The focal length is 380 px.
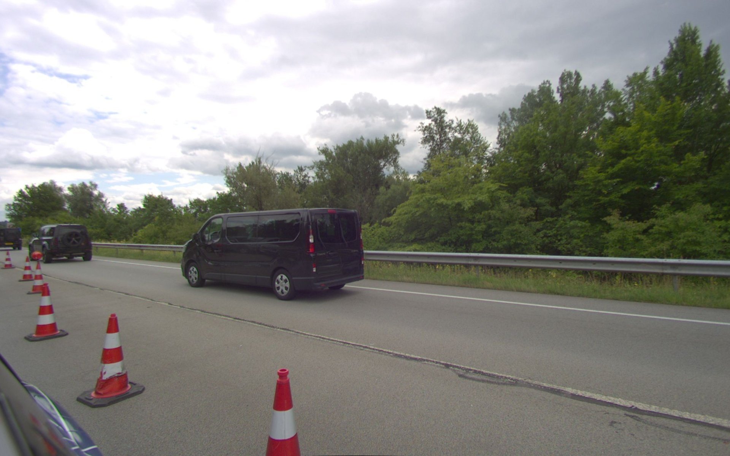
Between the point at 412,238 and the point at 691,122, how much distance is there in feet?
32.8

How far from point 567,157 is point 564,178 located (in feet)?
2.54

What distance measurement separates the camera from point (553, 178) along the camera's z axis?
15.8m

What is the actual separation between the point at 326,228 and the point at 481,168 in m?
12.9

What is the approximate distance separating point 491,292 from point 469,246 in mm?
6510

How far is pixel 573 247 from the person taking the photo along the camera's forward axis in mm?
13053

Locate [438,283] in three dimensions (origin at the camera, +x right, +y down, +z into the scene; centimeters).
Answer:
(204, 143, 978)

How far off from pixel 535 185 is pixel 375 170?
56078 mm

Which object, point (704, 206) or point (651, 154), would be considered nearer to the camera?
point (704, 206)

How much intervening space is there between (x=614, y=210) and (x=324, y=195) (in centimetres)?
5047

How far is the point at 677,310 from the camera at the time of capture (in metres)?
6.48

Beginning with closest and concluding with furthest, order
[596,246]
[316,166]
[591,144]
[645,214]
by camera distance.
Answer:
[596,246]
[645,214]
[591,144]
[316,166]

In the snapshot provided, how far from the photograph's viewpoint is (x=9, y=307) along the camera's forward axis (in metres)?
7.70

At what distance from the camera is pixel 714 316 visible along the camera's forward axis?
6.00m

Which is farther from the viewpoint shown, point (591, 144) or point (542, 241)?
point (591, 144)

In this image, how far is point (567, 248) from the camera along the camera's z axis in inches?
522

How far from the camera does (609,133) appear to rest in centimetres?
1606

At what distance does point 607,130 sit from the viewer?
50.7 feet

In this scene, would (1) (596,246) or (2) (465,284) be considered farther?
(1) (596,246)

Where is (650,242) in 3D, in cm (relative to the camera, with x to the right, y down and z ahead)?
(804, 42, 1049)

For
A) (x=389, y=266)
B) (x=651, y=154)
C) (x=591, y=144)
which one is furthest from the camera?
(x=591, y=144)

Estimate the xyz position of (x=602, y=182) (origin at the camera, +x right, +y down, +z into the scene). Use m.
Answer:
(8.25, -1.44, 12.85)

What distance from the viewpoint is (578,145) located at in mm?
15543
